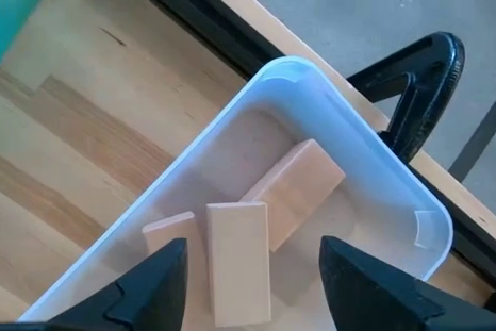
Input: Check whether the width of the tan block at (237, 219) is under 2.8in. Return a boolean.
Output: True
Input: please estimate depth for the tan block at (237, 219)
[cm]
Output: The tan block at (237, 219) sits about 17.7cm away.
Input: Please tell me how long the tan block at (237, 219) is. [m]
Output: Estimated 0.063m.
